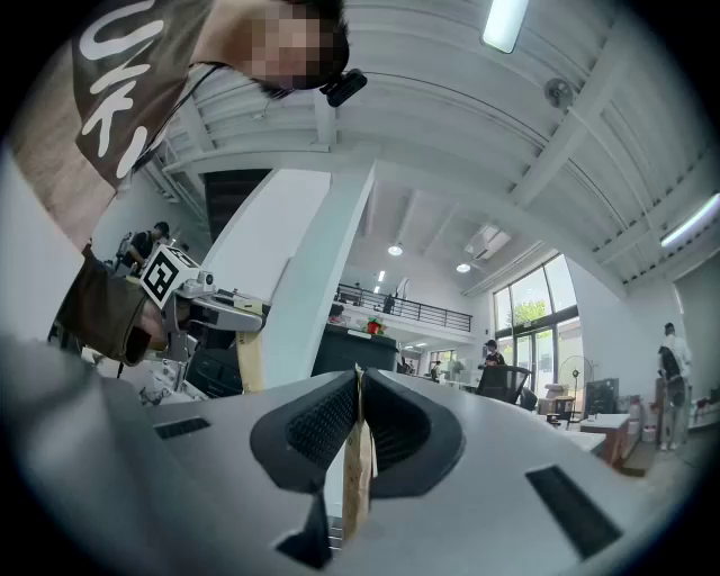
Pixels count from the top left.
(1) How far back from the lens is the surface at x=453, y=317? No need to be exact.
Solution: 692 cm
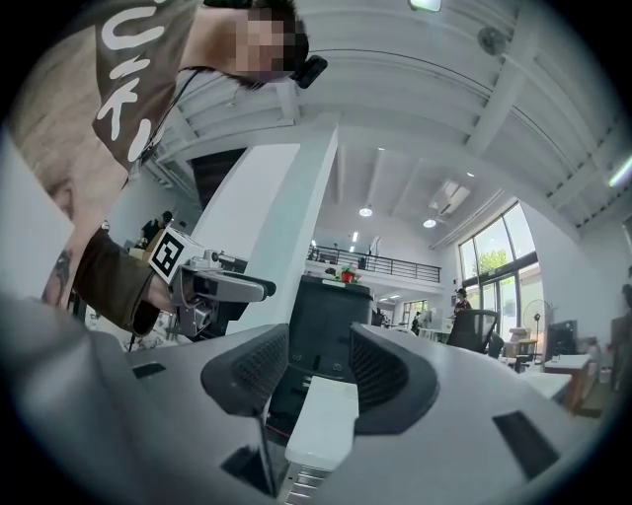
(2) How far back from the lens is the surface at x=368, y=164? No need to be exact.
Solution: 507 cm
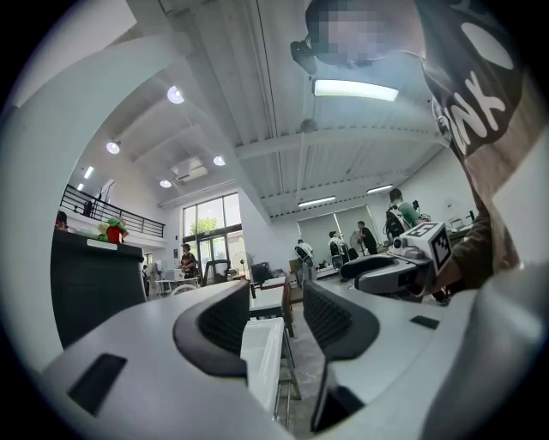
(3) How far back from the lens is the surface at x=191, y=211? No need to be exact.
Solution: 605 cm
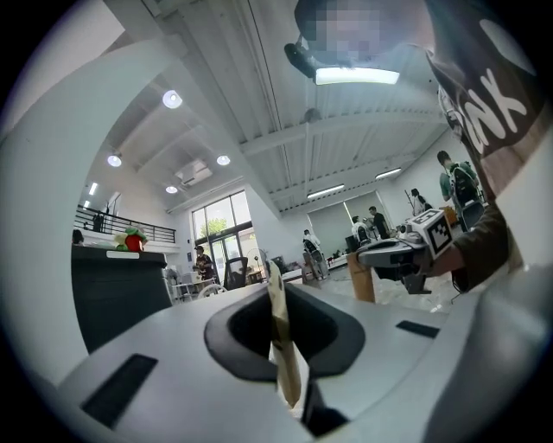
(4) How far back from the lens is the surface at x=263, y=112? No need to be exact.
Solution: 142 cm
